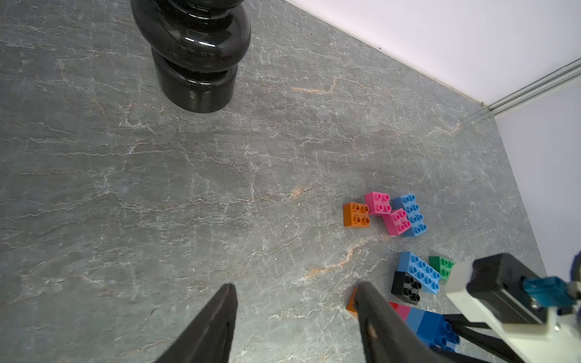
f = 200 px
[INFO] the black pot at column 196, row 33 along-axis distance ahead of gripper: 15.7cm.
[INFO] forward gap from fingertips along the tool axis to the pink square at column 376, row 199: 20.9cm.
[INFO] the black pot left/right of gripper: Left.
